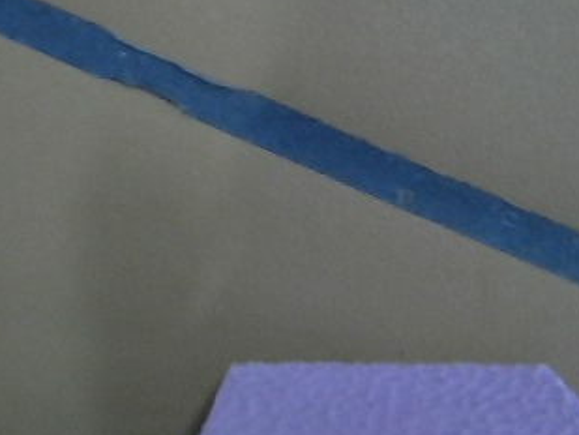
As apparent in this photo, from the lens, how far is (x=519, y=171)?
17.6 centimetres

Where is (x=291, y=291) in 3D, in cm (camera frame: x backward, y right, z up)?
(-18.1, 0.0, -1.5)

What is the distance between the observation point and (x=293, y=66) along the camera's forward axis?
0.178 m

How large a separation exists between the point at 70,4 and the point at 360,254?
0.080 m

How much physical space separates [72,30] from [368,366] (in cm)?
9.2

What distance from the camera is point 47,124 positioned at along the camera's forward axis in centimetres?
18.2

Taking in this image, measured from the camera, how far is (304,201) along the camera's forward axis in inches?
7.07

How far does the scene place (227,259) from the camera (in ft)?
0.596

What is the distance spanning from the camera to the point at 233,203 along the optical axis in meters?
0.181

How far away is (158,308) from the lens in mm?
184

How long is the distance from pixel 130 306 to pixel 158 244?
0.014 meters

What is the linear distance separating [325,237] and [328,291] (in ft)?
0.037

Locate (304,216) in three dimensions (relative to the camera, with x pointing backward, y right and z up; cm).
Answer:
(-18.0, 0.3, 0.0)

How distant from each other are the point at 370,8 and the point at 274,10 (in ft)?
0.065

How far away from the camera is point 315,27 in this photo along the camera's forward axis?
0.579 ft

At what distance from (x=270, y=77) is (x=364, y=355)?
0.061 metres

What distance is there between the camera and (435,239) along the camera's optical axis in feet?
0.585

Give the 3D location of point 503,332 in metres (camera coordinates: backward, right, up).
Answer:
(-0.179, 0.044, -0.024)
